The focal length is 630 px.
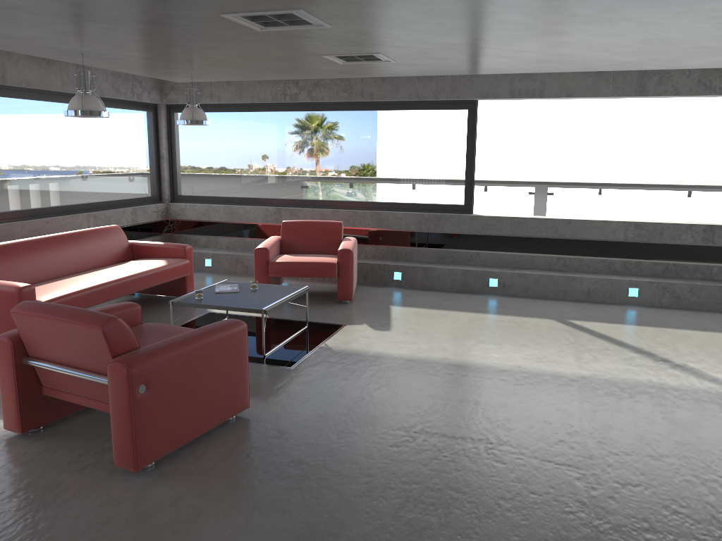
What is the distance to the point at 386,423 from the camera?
4182 mm

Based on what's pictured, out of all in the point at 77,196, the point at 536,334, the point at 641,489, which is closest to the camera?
the point at 641,489

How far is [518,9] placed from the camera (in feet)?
12.4

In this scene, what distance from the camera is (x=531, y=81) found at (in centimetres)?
780

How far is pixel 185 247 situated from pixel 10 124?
2352mm

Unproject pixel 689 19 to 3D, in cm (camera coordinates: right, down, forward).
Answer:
(210, -161, 401)

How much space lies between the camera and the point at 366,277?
8.51 m

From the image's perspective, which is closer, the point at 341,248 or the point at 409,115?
the point at 341,248

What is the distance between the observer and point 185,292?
24.6 feet

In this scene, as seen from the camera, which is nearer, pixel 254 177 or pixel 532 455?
pixel 532 455

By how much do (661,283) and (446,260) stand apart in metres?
2.66

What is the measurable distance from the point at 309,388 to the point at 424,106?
4.91 meters

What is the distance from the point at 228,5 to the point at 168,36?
127 centimetres

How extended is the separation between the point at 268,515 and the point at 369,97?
6.44 metres

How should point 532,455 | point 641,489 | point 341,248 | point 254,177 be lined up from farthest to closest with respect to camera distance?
1. point 254,177
2. point 341,248
3. point 532,455
4. point 641,489

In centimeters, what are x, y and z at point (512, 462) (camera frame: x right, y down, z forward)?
(89, 113, 367)

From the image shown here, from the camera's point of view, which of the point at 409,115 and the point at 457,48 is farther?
the point at 409,115

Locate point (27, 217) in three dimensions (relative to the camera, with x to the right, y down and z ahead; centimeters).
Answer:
(-387, -62, 727)

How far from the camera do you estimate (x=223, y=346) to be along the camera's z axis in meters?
3.98

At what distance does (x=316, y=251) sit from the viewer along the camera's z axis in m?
8.05

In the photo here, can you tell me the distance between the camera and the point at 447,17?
4034 millimetres

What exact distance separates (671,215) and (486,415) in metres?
7.04

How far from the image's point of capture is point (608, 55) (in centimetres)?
551
